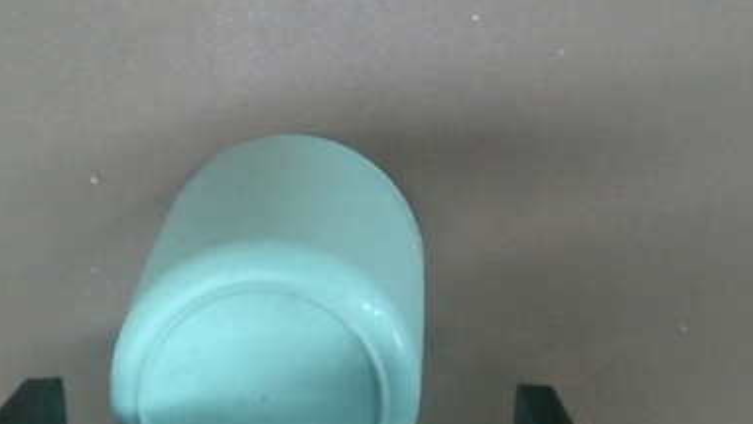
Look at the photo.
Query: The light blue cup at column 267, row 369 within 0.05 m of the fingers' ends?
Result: Yes
